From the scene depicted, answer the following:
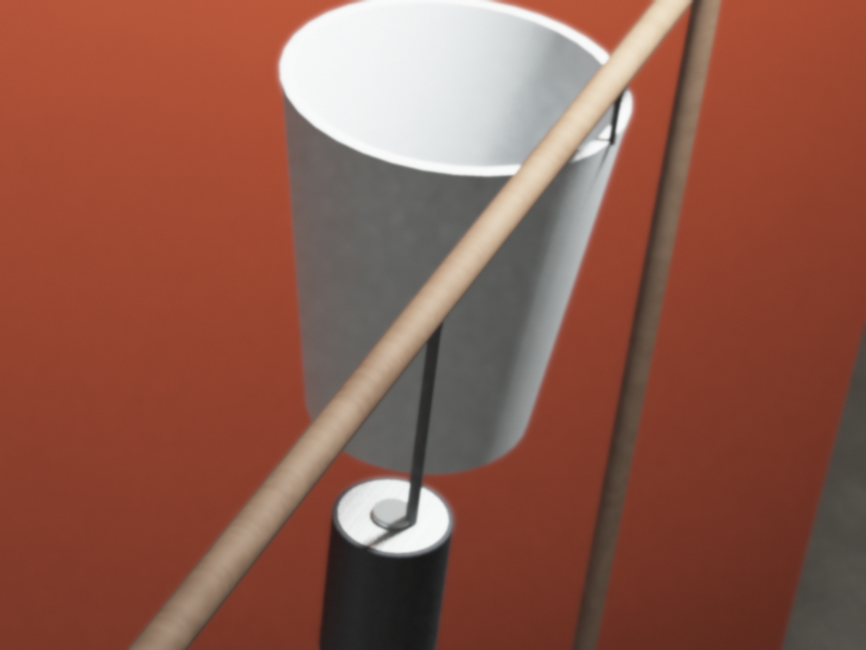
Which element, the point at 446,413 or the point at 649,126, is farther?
the point at 649,126

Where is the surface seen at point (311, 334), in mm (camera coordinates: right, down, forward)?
(-31, 2, 611)

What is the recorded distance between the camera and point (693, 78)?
0.63 metres

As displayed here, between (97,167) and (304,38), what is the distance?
0.814 ft

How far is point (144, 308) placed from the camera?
0.87 metres

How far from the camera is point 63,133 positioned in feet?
2.68

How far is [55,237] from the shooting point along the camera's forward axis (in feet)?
2.75

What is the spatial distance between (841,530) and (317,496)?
1.28m

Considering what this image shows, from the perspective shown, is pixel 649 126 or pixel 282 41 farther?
pixel 649 126

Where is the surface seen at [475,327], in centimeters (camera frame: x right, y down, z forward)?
(1.0, 0.1, 58.6)

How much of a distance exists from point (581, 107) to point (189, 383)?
39.6cm

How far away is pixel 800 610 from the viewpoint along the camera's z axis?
6.818 ft

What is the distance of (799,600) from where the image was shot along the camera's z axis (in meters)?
2.09

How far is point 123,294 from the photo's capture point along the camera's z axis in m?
0.86

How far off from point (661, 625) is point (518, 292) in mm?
538

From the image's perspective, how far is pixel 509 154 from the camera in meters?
0.63

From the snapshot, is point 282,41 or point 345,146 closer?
point 345,146
